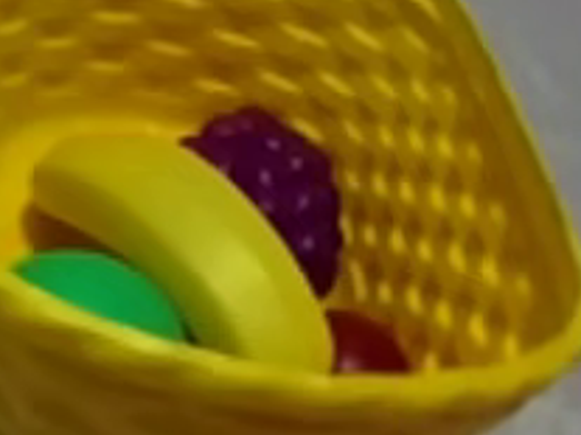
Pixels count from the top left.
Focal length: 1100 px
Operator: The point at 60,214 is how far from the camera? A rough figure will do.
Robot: approx. 34 centimeters
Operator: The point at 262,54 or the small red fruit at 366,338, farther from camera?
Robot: the point at 262,54
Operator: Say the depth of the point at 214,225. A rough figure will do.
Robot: approx. 30 centimeters
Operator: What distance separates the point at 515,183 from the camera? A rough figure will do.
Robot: approx. 33 centimeters
